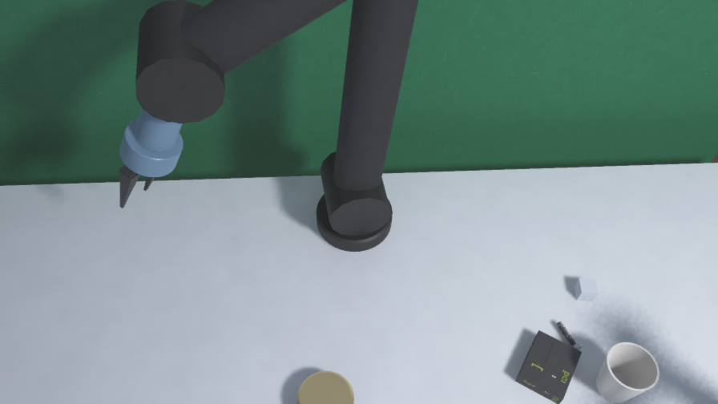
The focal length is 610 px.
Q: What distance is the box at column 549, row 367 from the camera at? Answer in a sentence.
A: From the viewpoint of this photo, the box at column 549, row 367 is 94.0 centimeters away.
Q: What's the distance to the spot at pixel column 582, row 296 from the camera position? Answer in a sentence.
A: The distance between the lens and the spot at pixel column 582, row 296 is 103.2 centimeters.
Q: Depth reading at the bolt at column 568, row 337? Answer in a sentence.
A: Seen from the camera, the bolt at column 568, row 337 lies at a depth of 98.7 centimeters.
